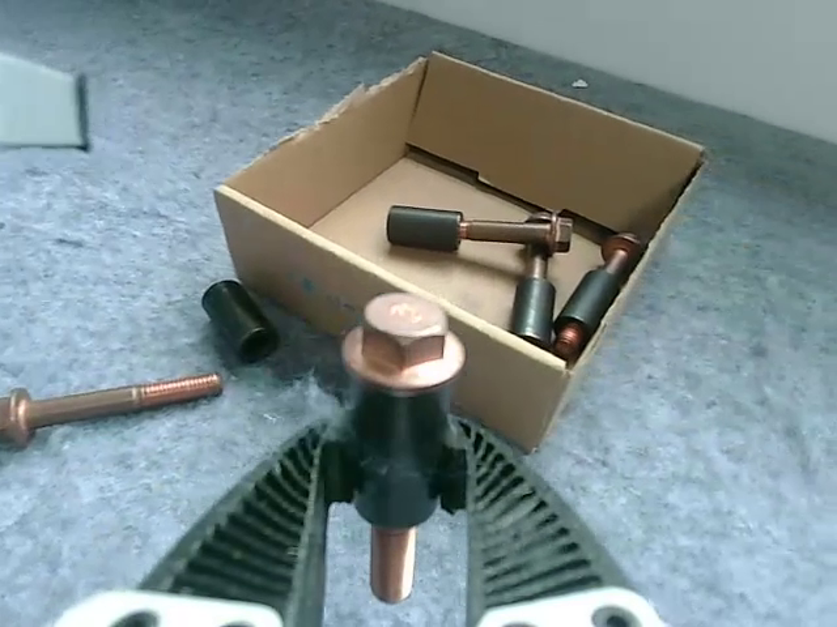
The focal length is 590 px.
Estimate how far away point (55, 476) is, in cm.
20.1
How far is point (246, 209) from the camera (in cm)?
22.2
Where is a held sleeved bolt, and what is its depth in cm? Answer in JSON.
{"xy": [403, 344], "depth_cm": 9.6}
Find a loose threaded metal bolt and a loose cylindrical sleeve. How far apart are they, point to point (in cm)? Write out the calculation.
Loose threaded metal bolt: pixel (113, 400), depth ≈ 21.3 cm
Loose cylindrical sleeve: pixel (241, 321), depth ≈ 23.2 cm
Offset in the image plane ≈ 4.9 cm
Depth offset = 23.2 - 21.3 = 1.9 cm
Straight-line distance = √(offset in the image plane² + depth offset²) = √(4.9² + 1.9²) = 5.3 cm
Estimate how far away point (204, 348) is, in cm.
24.2
